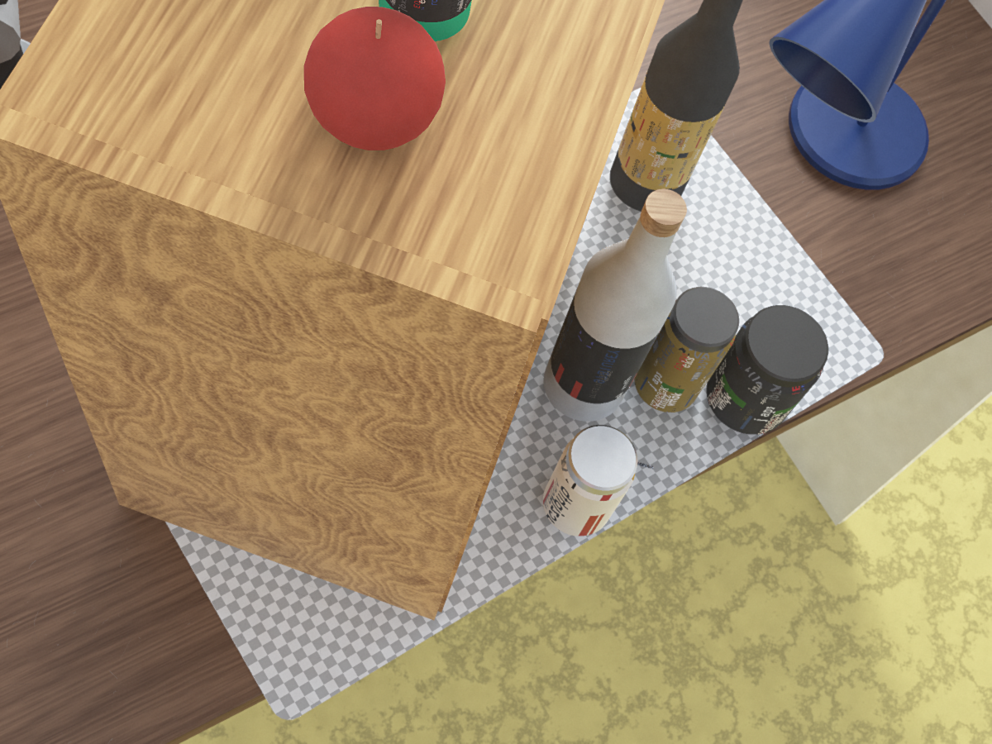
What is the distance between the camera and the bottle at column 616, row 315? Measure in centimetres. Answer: The bottle at column 616, row 315 sits about 99.8 cm away.
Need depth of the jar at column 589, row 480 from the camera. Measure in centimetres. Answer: That's 102.0 cm.
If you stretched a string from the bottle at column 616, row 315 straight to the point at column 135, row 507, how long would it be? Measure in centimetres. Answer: My estimate is 42.9 cm.
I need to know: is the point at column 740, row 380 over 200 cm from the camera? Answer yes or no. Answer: No.
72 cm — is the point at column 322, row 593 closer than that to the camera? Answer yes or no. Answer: No.
